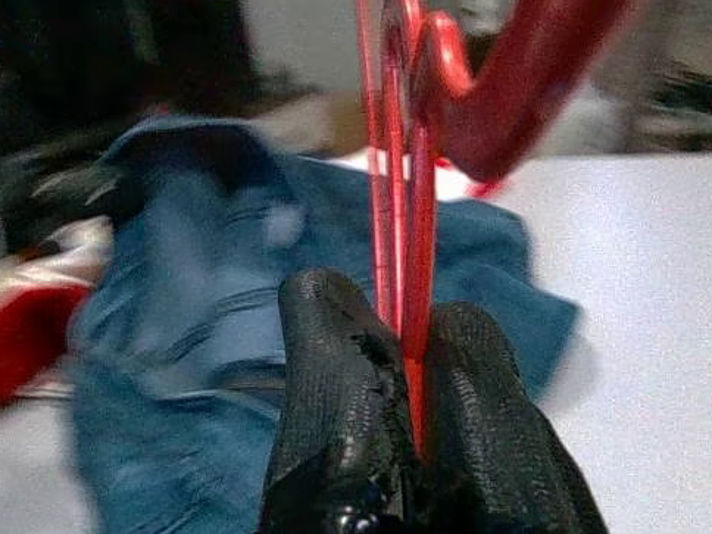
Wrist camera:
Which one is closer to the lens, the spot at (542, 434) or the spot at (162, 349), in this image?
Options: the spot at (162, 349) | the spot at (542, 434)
the spot at (542, 434)
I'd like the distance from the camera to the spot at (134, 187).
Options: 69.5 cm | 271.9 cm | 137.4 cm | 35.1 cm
35.1 cm
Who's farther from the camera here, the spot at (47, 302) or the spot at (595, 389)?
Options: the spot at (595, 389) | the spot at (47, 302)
the spot at (47, 302)
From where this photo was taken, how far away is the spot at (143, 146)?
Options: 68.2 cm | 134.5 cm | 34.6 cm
34.6 cm
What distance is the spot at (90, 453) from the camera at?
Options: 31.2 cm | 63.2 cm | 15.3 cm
31.2 cm
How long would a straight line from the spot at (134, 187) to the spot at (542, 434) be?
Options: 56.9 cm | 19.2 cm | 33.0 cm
33.0 cm
